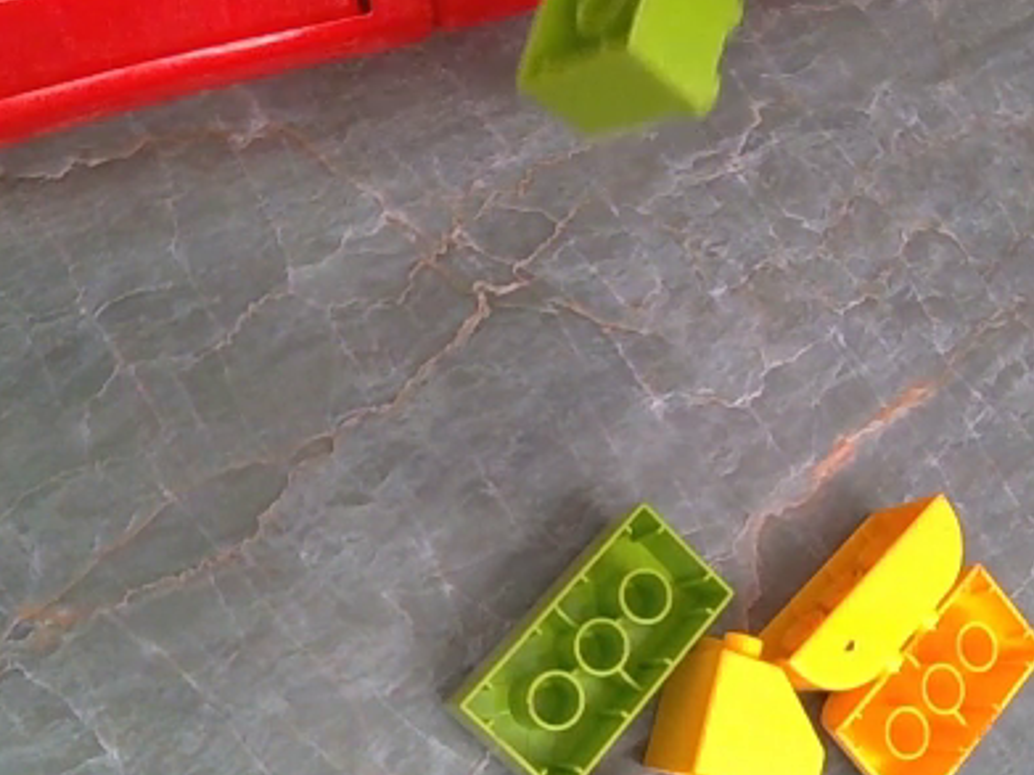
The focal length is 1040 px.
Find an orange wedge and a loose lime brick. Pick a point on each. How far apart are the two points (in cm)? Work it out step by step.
Orange wedge: at (736, 726), depth ≈ 23.3 cm
Loose lime brick: at (591, 654), depth ≈ 24.5 cm
Offset across the image ≈ 3.6 cm
Depth offset = 24.5 - 23.3 = 1.2 cm
Distance = √(offset across the image² + depth offset²) = √(3.6² + 1.2²) = 3.8 cm
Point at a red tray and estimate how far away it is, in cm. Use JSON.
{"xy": [112, 17], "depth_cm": 20.1}
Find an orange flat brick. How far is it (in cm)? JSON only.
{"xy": [934, 691], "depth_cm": 27.2}
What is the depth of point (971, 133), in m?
0.338
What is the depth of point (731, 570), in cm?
27.6
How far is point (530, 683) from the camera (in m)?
0.229
